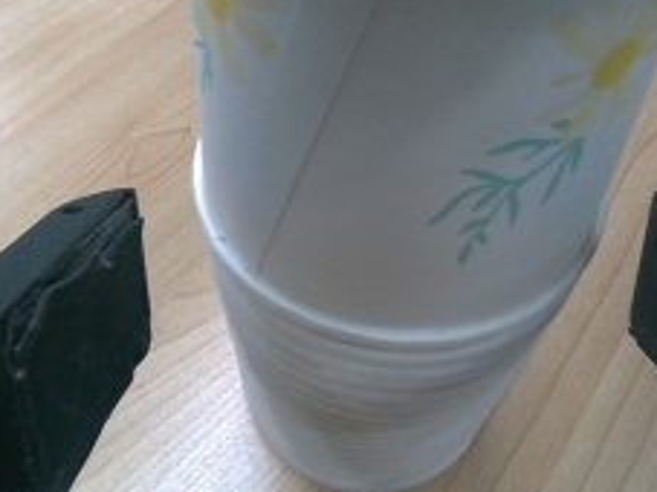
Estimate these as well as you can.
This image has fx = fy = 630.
- Q: distance between the point at (76, 455) and the point at (94, 426) in centimeters?
= 0.5
- What's the additional depth of the point at (79, 102) compared with the point at (493, 357) in centimeters?
= 15.4
- When you look at this picture and think about how far things are from the camera, which would you say is nearer, the point at (441, 259) or the point at (198, 241)?
= point at (441, 259)
- Of the point at (531, 143) and the point at (94, 426), which is a longer way from the camera?
= point at (94, 426)
- In this image, is the point at (76, 455) over 20 centimeters away from the camera? (yes/no)
= No
